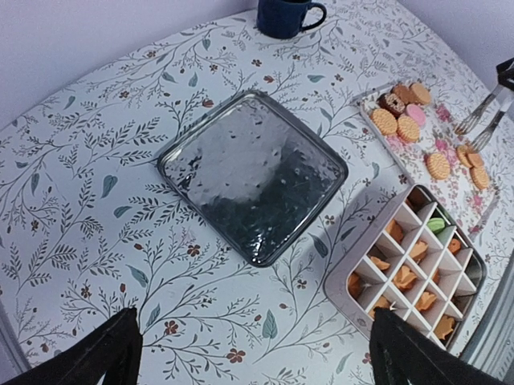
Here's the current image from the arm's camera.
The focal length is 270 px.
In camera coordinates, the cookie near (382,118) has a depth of 38.9 cm.
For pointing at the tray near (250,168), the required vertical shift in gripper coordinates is down.
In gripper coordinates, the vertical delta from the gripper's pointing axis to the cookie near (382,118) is 2.0 cm up.
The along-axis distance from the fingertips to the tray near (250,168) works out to 25.2 cm.
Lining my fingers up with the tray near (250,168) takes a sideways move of 0.6 cm to the left.
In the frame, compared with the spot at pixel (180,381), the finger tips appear higher.
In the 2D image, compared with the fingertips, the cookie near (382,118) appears higher.
